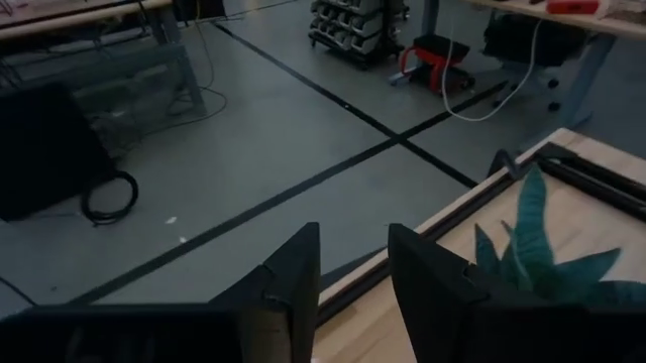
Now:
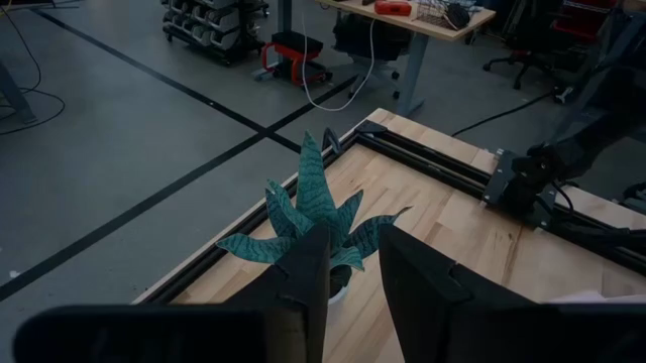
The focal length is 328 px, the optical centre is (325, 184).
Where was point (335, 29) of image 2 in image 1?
[486, 32]
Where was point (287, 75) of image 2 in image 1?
[424, 80]
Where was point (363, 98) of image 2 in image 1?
[511, 108]
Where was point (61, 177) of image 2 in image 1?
[219, 164]
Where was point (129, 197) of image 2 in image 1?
[270, 188]
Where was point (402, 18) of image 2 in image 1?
[584, 17]
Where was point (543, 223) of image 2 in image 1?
out of view
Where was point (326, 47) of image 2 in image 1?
[473, 51]
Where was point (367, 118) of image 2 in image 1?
[549, 139]
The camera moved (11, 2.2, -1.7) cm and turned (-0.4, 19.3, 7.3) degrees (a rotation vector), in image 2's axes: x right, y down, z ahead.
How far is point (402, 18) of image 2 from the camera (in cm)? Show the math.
In image 1: (584, 17)
Lens distortion: small
With the camera's turn undone = (584, 17) rotated by (0.4, -19.3, -7.3) degrees = (420, 21)
Parallax in x = 420 - 402 = 18 px
Pixels from centre = 420 - 325 = 95 px
Depth = (focal length · move right - pixels from centre · move ahead) / parallax = (328 · 11 - 95 · (-1.7)) / 18 = (3608 - (-161.5)) / 18 = 3769.5 / 18 = 209.4 cm
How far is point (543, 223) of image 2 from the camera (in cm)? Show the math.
In image 1: out of view, so can't triangulate
Depth by eye ≈ 62.1 cm
